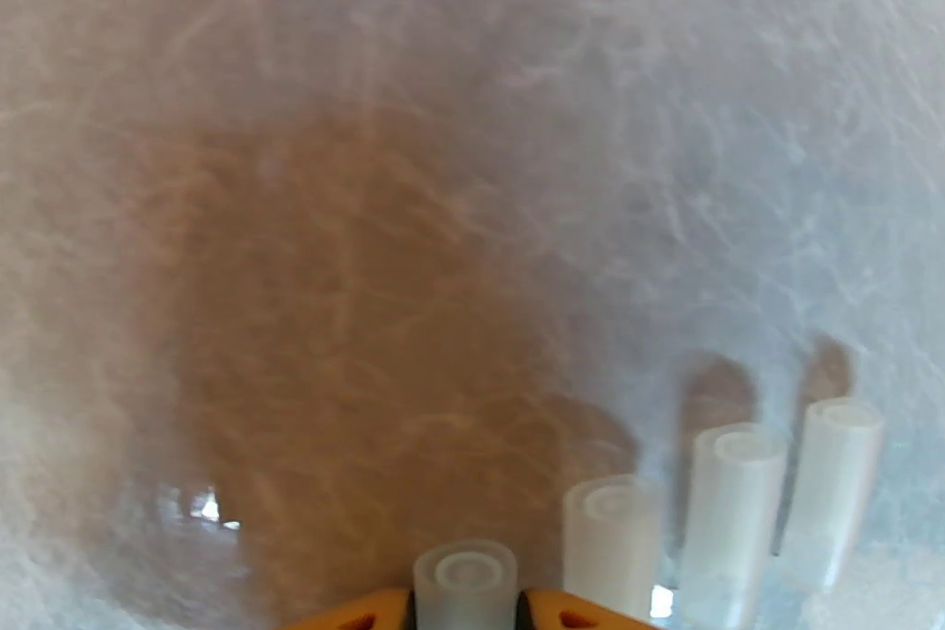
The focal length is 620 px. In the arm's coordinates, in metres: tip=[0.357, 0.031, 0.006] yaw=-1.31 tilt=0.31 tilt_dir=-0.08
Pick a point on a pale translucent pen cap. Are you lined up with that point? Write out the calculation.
Pale translucent pen cap: at (740, 462)
Where the gripper would land: (421, 582)
Error right in the image ≈ 0.047 m
Error up in the image ≈ 0.023 m
Image right, in the arm's axes = (cos(yaw), sin(yaw)) = (cos(-1.31), sin(-1.31)) = (0.258, -0.966)
Image up, in the arm's axes = (-sin(yaw), cos(yaw)) = (0.966, 0.258)
Move = error right × image right + error up × image up = 0.047 × (0.258, -0.966) + 0.023 × (0.966, 0.258) = (0.034, -0.039) m
New position = tip + move = (0.357, 0.031) + (0.034, -0.039) = (0.391, -0.008) m
Length of the move = √(0.034² + (-0.039)²) = 0.052 m
Lined up (within 0.02 m)? 0.052 ≥ 0.02, so no
